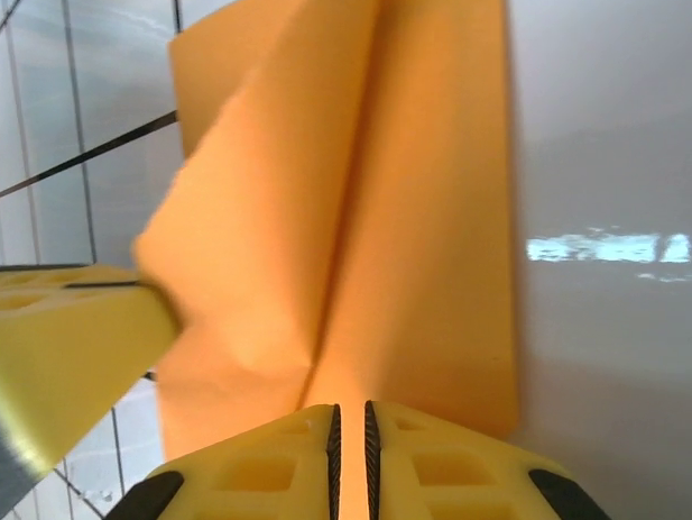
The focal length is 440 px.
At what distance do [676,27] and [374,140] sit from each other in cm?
5.4

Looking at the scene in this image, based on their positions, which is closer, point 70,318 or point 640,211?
point 640,211

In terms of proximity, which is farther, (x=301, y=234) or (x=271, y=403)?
(x=271, y=403)

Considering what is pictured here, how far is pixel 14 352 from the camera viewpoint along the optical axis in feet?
0.28

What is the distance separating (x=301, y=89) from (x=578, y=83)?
4.9cm

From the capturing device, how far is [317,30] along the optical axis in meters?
0.08

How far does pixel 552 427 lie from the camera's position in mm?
79

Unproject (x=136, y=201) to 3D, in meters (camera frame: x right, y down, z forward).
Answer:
(-0.086, -0.024, 0.180)

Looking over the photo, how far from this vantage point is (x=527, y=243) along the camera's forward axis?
7.8cm

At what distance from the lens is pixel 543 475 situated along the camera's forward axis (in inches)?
2.42

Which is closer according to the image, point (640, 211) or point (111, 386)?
point (640, 211)

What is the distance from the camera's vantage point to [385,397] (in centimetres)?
10.3

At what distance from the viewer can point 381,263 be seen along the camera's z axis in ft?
0.33

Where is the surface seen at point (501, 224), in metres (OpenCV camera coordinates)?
(0.028, -0.007, 0.081)

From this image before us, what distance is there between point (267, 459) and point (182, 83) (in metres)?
0.12

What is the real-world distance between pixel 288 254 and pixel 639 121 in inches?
2.71

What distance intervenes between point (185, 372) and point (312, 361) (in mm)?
39

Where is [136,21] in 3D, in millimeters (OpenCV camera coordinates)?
(-78, -89, 164)

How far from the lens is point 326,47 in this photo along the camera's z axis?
3.37 inches

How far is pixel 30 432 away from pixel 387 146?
9.2cm

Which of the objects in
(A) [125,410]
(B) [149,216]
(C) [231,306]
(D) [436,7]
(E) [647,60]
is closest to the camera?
(E) [647,60]

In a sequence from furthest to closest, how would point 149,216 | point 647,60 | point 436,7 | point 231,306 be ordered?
point 149,216
point 231,306
point 436,7
point 647,60

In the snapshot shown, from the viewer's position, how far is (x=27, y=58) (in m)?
0.25
